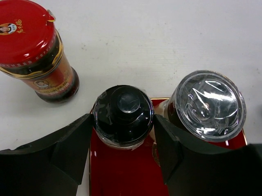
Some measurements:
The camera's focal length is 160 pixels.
- In this image, is the silver-lidded jar at column 207, row 104 less than 10 cm from the tips of the fingers?
= yes
- I want to know the distance between the gripper fingertips and the black-capped white bottle at column 123, row 112. Answer in cm. Roughly is fine.
= 4
- Estimate depth: the red tray at column 123, row 175. Answer in cm. Roughly is fine.
= 23
